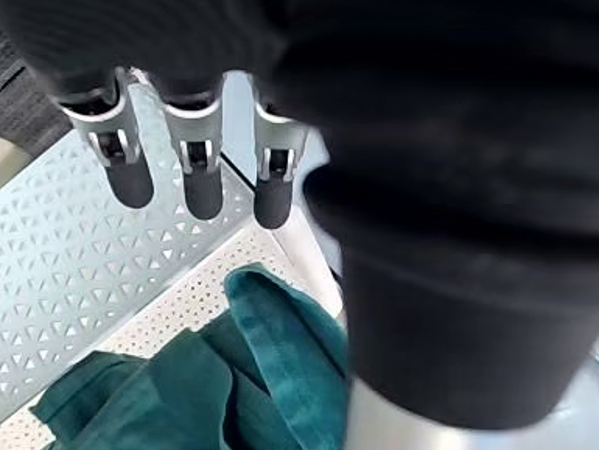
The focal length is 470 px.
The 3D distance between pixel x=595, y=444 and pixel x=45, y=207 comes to 46 centimetres.
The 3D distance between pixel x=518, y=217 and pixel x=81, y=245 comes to 25 centimetres.
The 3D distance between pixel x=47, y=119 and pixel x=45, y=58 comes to 69 centimetres.
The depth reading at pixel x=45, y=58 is 7 centimetres.
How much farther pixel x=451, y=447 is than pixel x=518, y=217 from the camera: 3 centimetres.
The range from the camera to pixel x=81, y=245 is 25 centimetres.
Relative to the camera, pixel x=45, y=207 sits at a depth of 26 centimetres.
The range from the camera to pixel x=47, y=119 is 67 centimetres.
